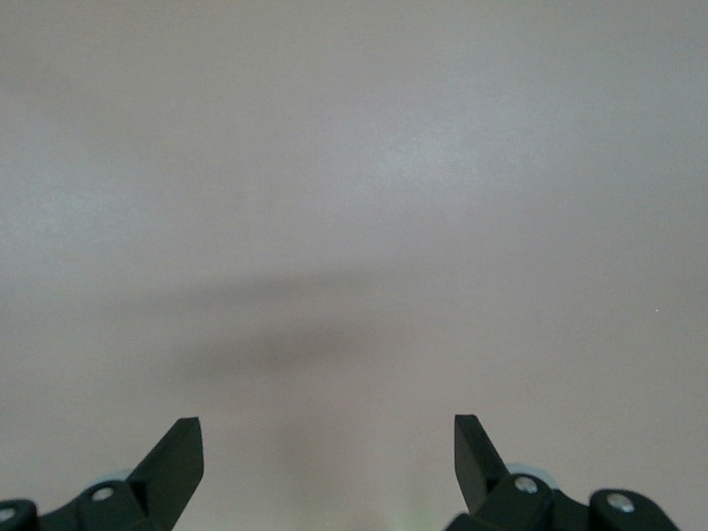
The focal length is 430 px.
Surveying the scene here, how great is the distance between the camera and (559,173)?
595 mm

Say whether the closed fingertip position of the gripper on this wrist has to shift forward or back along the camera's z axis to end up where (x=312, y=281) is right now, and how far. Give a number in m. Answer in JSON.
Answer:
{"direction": "forward", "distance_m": 0.466}

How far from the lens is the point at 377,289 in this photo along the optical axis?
62.8 cm

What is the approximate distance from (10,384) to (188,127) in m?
0.493

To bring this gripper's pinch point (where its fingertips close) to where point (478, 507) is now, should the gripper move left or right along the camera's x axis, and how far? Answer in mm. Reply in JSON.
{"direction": "right", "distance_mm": 44}

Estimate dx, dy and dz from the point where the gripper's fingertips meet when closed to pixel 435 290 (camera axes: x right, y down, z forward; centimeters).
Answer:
(12.5, -2.6, 46.1)

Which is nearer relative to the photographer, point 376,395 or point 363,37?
point 363,37

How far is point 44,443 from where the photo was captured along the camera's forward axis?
67.9 cm

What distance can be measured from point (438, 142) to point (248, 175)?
0.893 ft

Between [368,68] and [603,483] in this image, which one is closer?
[368,68]

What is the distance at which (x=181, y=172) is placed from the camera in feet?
2.008

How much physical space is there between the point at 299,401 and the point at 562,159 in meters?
0.520

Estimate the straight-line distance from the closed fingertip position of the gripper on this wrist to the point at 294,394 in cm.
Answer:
51.8

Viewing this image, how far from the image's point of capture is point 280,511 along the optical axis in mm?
686

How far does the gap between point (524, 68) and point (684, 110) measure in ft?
0.735

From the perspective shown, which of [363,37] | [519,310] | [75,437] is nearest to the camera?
[363,37]

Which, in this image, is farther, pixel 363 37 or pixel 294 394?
pixel 294 394

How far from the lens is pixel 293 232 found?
2.033ft

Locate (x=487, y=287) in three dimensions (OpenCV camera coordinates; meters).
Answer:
(0.189, 0.029, 0.621)

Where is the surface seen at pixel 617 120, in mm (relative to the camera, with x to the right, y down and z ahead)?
(358, -202, 581)

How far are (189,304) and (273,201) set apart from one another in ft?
0.660

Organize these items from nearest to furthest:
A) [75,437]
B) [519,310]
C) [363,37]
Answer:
[363,37]
[519,310]
[75,437]

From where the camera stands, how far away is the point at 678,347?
624mm

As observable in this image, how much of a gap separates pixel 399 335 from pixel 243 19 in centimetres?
49.4

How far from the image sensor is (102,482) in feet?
0.364

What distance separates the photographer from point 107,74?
23.45 inches

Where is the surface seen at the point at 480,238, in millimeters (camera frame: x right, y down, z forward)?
(177, -41, 612)
